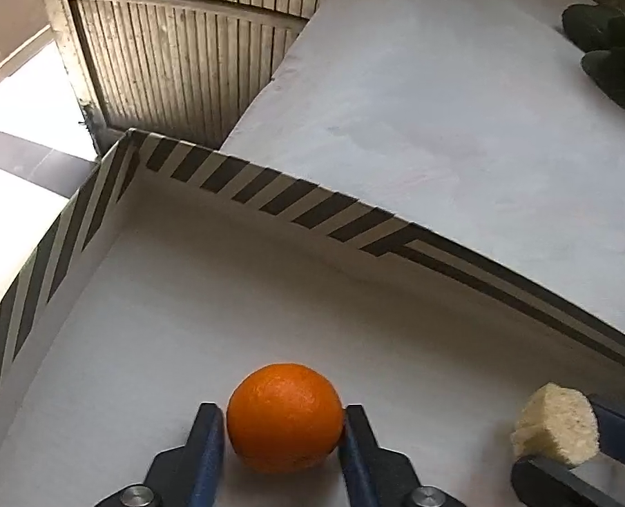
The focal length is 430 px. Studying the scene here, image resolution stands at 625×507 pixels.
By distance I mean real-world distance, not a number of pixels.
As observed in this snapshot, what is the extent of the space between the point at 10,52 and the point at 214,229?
6.212ft

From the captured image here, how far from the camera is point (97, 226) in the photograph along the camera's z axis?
0.13 metres

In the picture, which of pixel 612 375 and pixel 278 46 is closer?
pixel 612 375

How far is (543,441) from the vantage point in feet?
0.34

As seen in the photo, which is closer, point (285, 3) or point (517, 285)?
point (517, 285)

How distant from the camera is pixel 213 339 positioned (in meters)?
0.13

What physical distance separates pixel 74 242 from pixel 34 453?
0.234 ft

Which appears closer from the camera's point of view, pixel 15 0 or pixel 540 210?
pixel 540 210

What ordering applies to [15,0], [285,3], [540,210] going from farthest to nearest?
[15,0] → [285,3] → [540,210]

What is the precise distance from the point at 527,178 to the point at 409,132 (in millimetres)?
65

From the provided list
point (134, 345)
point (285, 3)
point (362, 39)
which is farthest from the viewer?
point (285, 3)

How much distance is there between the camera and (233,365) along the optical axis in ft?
0.43

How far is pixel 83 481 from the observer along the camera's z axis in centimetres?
10.4

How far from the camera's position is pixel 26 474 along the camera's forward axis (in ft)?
0.33

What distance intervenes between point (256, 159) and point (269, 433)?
0.408ft

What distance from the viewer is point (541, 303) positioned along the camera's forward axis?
125 mm

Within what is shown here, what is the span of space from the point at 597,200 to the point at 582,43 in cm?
21.3

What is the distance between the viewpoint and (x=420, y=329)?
0.14 metres

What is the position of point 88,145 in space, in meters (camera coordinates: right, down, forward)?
(-0.691, -0.363, 1.183)

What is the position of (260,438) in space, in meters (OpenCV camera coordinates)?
(-0.012, 0.045, 0.097)

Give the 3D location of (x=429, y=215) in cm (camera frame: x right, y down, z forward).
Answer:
(4.9, -1.7, 17.5)

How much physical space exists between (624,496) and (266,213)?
0.574 feet

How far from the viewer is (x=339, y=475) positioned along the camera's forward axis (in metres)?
0.12
